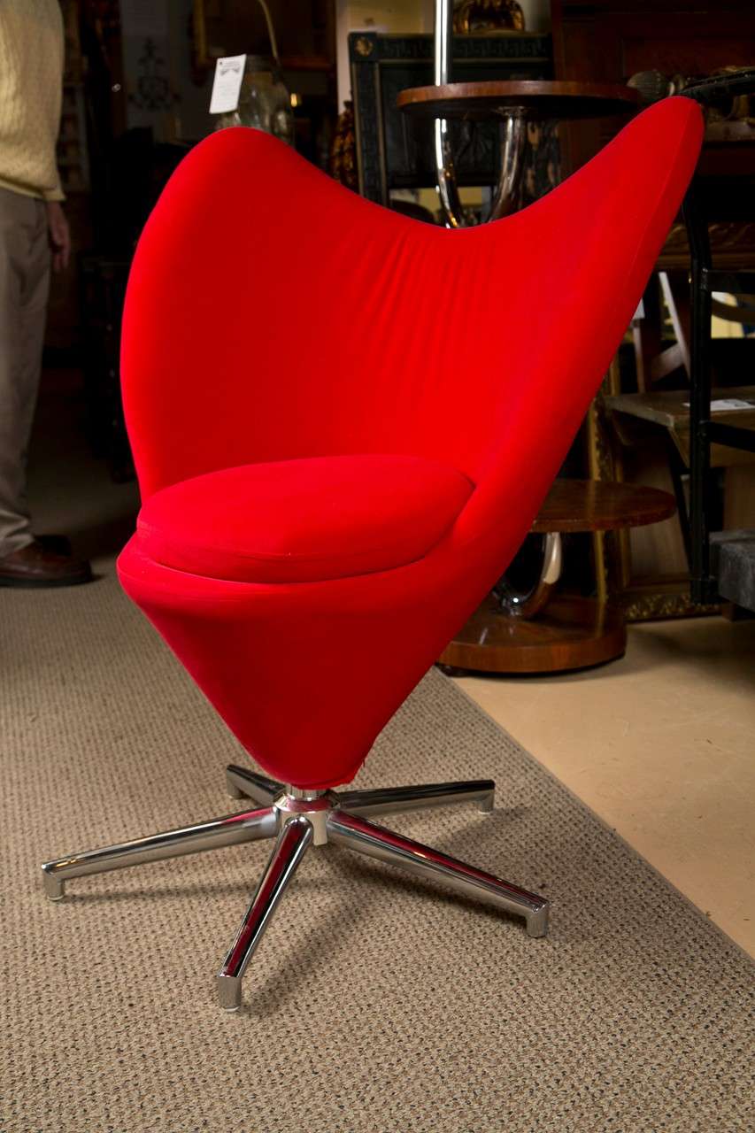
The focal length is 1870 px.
The distance between the lens and the chrome base hub seen at (297, 837) is 2.28 m.
From the lens, the red seat cushion seen at (303, 517) is about 2.07 m away.
The camera is separated from the red fabric backrest seen at (386, 312) by 2.44 m.
